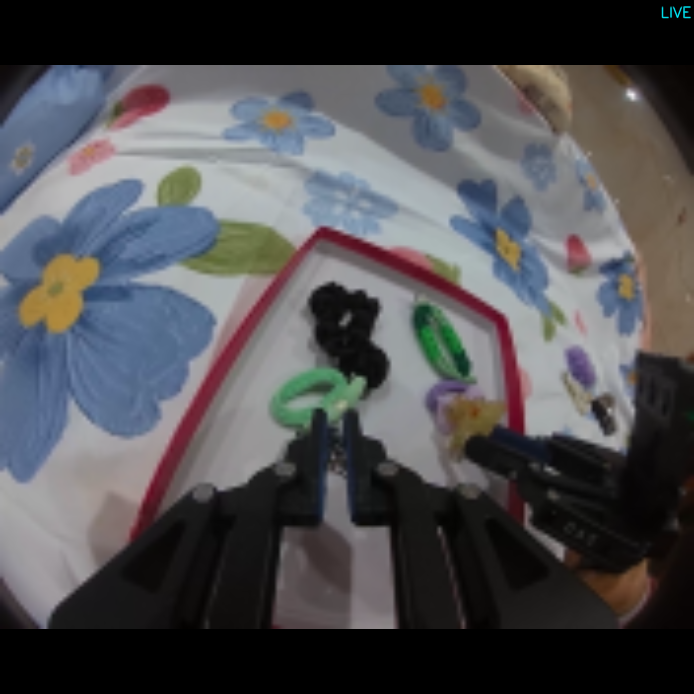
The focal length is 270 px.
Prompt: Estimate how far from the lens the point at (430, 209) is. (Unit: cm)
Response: Around 31.7 cm

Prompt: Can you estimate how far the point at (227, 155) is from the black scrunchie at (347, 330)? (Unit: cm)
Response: Around 25.5 cm

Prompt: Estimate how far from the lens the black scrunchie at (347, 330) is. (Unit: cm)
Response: Around 18.0 cm

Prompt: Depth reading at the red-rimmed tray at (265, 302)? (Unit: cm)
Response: Around 16.6 cm

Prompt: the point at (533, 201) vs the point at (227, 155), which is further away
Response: The point at (533, 201)

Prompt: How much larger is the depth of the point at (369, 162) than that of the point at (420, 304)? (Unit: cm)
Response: Around 7.0 cm

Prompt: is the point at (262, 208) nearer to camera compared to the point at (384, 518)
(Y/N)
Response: N

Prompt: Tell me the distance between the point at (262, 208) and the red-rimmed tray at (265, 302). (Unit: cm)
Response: Around 13.0 cm

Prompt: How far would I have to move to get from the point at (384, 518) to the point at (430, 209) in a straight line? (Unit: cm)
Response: Around 36.9 cm

